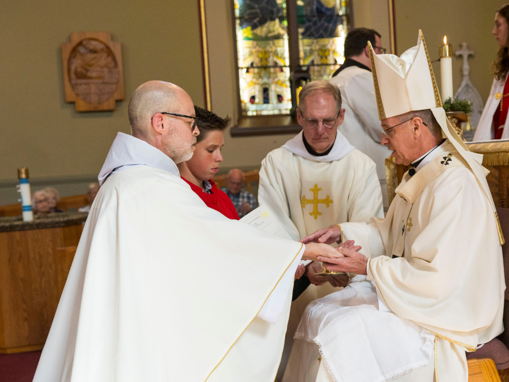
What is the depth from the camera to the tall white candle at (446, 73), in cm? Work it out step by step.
Edge pixels: (444, 36), (446, 100)
Physical size across the line of sight ≈ 35.2 cm
Size in the image = √((446 − 444)² + (100 − 36)²) = 64 px
Focal length ≈ 600 px
Depth = focal length × physical size / size in the image = 600 × 35.2 / 64 = 330.0 cm
